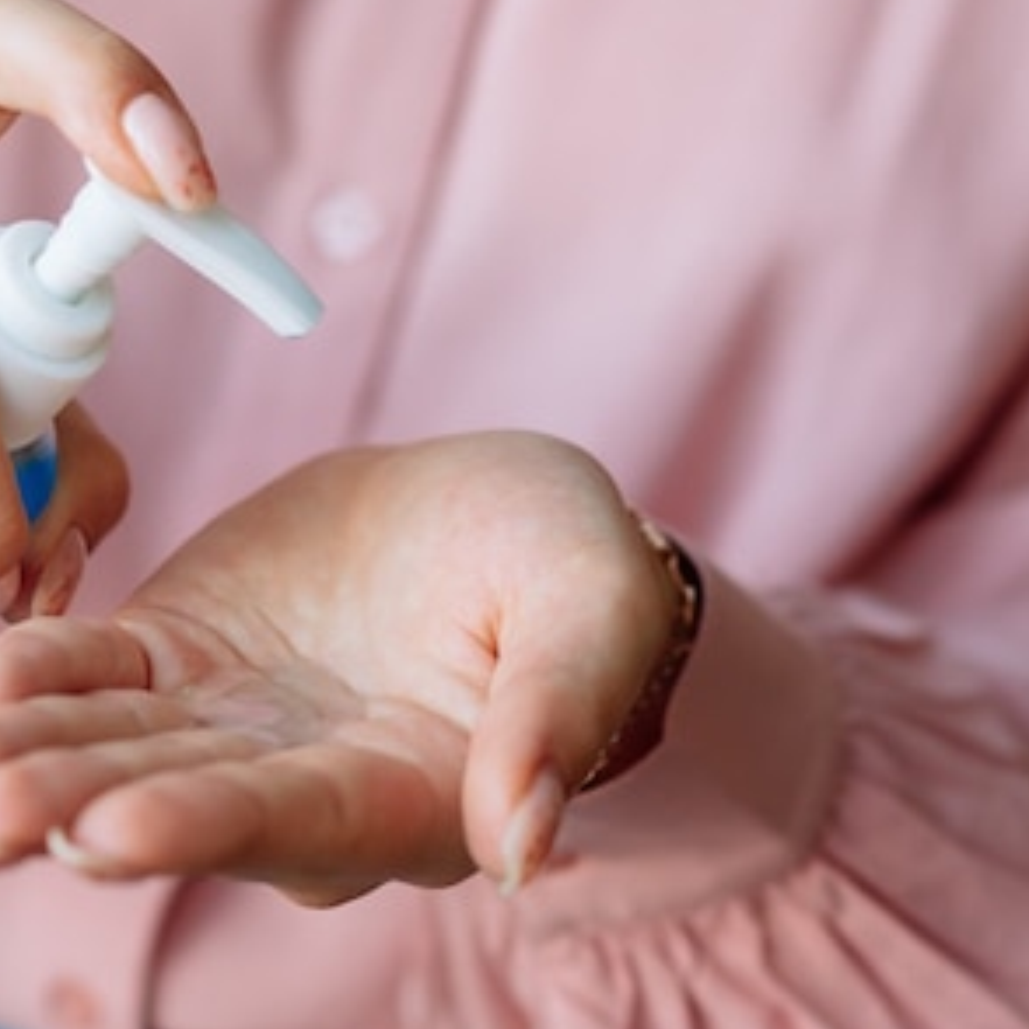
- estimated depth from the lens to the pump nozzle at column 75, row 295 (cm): 62.2
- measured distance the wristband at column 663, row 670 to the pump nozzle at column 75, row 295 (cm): 11.6
